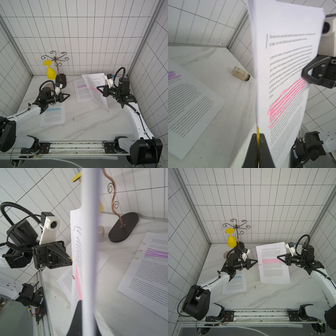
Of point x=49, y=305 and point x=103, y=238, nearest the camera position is point x=49, y=305.
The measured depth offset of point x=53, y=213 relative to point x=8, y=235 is 44.6 cm.
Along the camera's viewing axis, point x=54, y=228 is 26.0 cm out.
